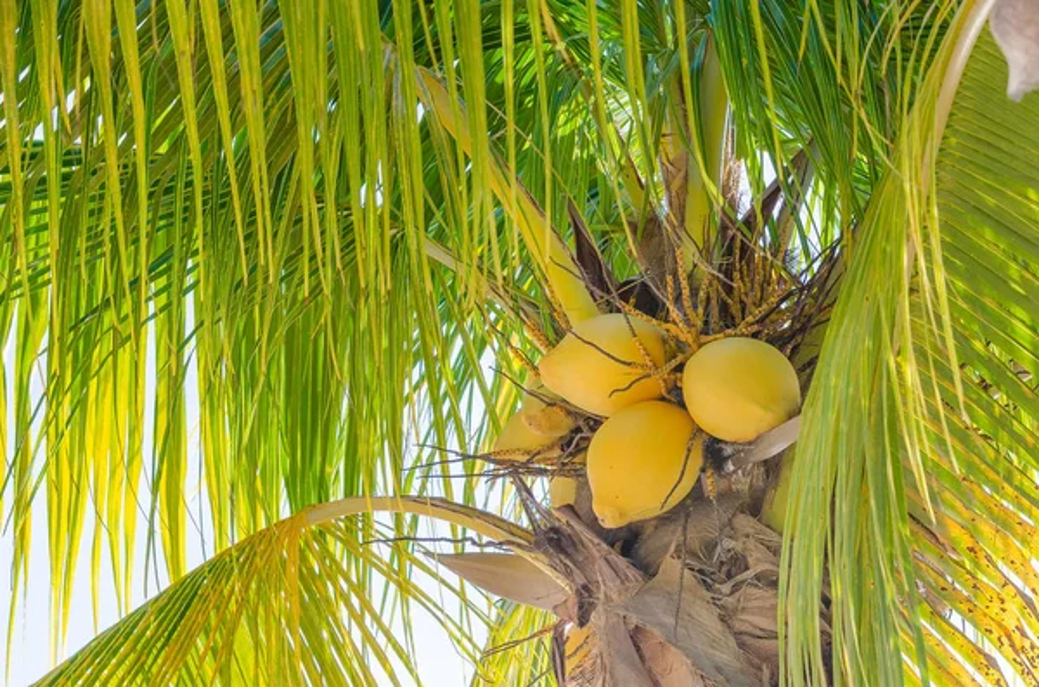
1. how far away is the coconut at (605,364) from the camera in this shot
341.7 centimetres from the camera.
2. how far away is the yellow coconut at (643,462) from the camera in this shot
335.3 centimetres from the camera.
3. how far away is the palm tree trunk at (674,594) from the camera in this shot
339.6 centimetres from the camera.
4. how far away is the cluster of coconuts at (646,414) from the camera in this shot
337.7 centimetres from the camera.
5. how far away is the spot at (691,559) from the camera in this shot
343.4 centimetres from the camera.
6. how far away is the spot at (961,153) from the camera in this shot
307.3 centimetres from the camera.
